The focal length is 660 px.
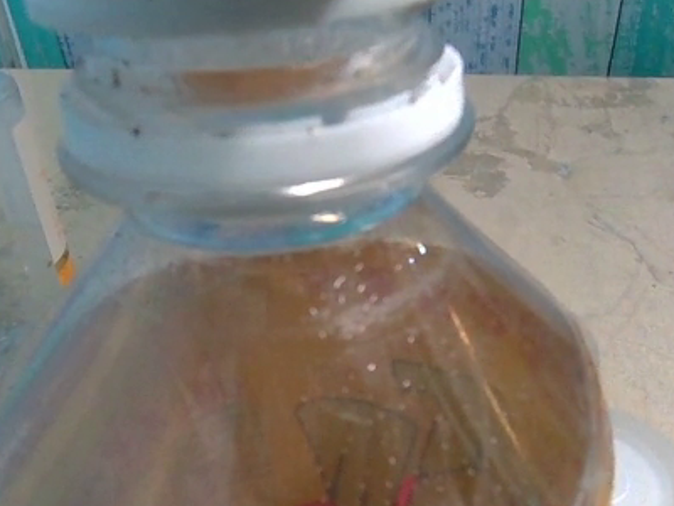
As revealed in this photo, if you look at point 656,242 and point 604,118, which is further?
point 604,118

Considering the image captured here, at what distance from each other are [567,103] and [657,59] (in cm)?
15.4

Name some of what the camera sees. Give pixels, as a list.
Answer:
- amber bottle [299, 457]

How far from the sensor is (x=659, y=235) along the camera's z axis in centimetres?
34.7

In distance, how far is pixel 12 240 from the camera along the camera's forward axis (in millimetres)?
230

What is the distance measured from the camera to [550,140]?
1.485 feet

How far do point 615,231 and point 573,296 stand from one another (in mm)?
67

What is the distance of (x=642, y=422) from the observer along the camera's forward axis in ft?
0.78

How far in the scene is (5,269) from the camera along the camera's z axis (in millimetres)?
232

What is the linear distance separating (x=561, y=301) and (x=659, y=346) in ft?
0.14

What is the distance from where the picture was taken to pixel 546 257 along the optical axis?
0.33 m

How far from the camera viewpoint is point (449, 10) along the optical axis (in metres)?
0.61

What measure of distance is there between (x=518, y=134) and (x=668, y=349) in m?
0.23

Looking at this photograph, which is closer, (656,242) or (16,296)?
(16,296)

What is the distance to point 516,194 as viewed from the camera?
0.39 m

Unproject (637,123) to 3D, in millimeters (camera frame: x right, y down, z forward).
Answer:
(209, -89, 470)

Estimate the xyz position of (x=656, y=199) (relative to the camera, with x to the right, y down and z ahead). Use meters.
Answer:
(0.179, -0.030, 0.379)

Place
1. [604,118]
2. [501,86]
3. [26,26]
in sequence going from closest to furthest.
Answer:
1. [604,118]
2. [501,86]
3. [26,26]
